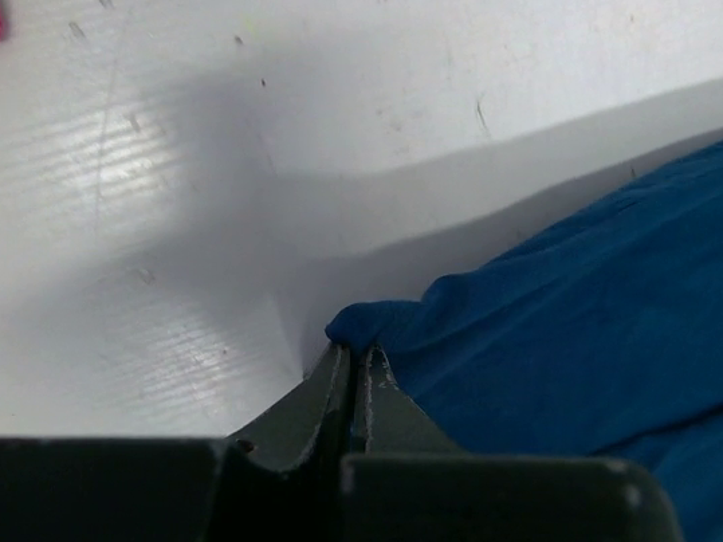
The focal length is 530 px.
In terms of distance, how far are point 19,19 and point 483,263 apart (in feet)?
0.610

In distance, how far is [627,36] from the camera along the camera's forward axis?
0.739ft

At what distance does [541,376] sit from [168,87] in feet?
0.685

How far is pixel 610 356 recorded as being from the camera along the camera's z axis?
0.874 feet

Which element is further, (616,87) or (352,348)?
(616,87)

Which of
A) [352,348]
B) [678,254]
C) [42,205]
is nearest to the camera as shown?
[352,348]

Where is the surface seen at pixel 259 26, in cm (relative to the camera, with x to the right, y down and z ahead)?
(-3.5, -8.4, 18.5)

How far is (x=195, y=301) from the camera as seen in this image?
19.9cm

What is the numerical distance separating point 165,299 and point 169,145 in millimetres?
55

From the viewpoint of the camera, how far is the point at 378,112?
0.203 m

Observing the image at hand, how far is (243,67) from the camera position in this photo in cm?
18.6

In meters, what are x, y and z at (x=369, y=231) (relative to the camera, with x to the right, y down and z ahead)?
(0.003, -0.016, 0.212)

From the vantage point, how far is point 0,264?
7.03 inches

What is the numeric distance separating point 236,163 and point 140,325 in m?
0.070

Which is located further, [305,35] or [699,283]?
[699,283]

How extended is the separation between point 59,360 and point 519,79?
0.682ft

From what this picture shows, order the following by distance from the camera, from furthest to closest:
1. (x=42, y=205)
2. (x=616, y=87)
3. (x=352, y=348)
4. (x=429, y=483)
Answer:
(x=616, y=87), (x=42, y=205), (x=352, y=348), (x=429, y=483)

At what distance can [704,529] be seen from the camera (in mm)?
308

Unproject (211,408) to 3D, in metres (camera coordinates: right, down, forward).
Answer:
(-0.060, 0.055, 0.211)

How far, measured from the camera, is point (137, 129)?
181mm

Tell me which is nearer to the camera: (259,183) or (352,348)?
(352,348)

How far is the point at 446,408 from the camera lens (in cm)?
25.1

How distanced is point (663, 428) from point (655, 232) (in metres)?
0.117
